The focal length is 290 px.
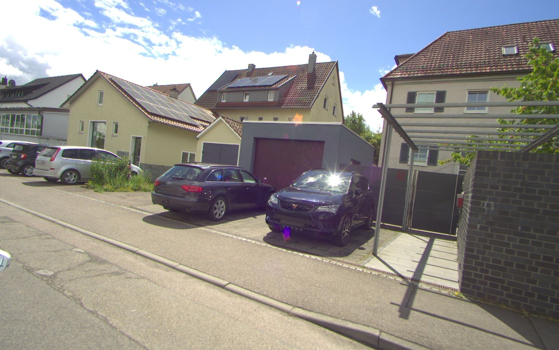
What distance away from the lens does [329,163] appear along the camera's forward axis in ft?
34.7

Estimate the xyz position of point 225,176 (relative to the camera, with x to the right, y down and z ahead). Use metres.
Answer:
(-1.51, -0.18, 7.82)

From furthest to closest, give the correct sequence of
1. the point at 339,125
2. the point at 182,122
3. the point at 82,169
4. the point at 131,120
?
the point at 182,122, the point at 131,120, the point at 82,169, the point at 339,125

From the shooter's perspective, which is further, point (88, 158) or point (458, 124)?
point (88, 158)

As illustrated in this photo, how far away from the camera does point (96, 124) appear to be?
65.4 feet

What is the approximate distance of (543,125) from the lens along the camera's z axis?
5115mm

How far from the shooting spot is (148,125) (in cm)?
1647

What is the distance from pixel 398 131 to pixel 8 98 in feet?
191

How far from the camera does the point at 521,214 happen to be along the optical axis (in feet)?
12.4

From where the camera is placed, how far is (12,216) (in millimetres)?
6456

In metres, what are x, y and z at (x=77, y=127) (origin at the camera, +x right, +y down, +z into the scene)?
(-14.37, -3.77, 20.33)

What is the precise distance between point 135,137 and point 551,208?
1864cm

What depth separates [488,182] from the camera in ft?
13.0

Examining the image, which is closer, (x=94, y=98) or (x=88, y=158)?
(x=88, y=158)

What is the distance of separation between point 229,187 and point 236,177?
5.41 feet

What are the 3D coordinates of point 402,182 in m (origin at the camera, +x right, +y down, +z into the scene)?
(4.12, -0.02, 9.70)

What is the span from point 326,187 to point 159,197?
14.5 ft

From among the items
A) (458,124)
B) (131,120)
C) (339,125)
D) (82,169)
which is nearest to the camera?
(458,124)

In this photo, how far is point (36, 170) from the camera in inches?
452

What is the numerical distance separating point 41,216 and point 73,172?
5.96 metres

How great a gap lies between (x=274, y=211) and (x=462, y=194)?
4.99 m

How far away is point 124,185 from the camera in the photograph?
11.9 meters

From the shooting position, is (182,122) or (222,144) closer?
(222,144)
